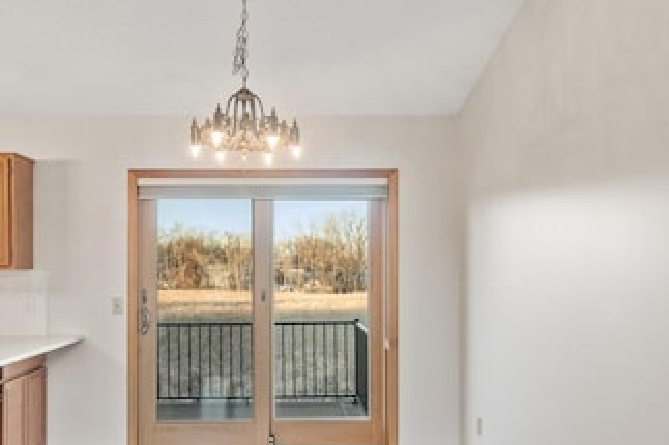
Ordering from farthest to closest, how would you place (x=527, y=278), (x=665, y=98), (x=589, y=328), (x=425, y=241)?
(x=425, y=241) → (x=527, y=278) → (x=589, y=328) → (x=665, y=98)

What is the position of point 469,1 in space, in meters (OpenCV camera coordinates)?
(0.67, -1.11, 3.54)

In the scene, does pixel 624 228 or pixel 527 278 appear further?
pixel 527 278

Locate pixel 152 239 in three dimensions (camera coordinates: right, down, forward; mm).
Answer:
(-1362, 129, 4669)

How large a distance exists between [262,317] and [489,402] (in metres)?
1.74

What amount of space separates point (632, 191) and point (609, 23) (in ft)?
2.17

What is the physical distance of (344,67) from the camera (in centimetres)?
415

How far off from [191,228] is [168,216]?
193mm

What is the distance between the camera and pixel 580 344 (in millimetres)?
2661

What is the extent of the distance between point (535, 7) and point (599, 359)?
177cm

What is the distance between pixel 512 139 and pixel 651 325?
164 cm

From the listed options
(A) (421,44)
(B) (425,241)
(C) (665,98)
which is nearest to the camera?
(C) (665,98)

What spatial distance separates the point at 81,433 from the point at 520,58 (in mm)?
3695

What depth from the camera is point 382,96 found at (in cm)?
454

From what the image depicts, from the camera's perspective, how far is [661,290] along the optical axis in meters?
2.12

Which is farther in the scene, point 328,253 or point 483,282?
point 328,253

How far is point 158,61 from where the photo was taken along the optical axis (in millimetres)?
3947

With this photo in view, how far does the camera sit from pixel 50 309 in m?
4.42

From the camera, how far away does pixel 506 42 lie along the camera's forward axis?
3.80 metres

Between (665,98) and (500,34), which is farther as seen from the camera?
(500,34)

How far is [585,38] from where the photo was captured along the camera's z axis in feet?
9.16

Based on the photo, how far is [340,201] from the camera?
4872 millimetres

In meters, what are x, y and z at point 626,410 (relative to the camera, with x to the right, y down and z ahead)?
(1.01, 0.66, 2.30)
